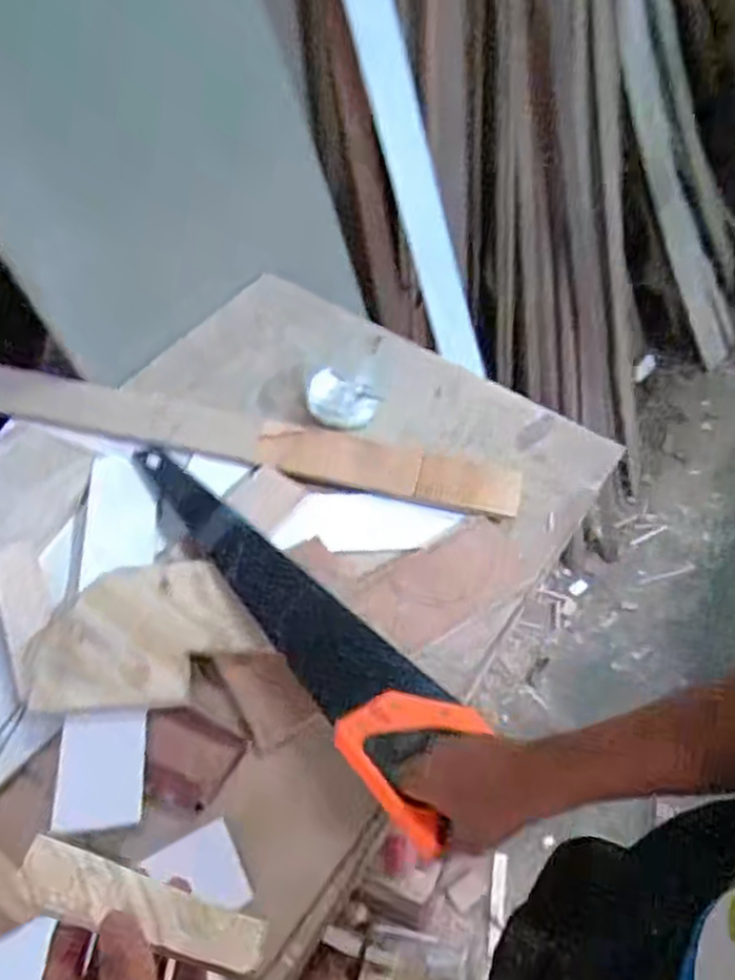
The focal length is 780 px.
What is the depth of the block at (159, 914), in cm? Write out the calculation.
Endpoints: (21, 865), (261, 960)
Actual span ~ 10.2 cm
Span in pixels = sqrt((261 - 21)**2 + (960 - 865)**2) = 258 px
Distance = focal length * actual span / span in pixels = 780 * 10.2 / 258 = 30.8 cm
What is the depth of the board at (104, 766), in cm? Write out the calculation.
Endpoints: (99, 714), (99, 831)
Actual span ~ 10.0 cm
Span in pixels = 831 - 714 = 117 px
Distance = focal length * actual span / span in pixels = 780 * 10.0 / 117 = 66.7 cm
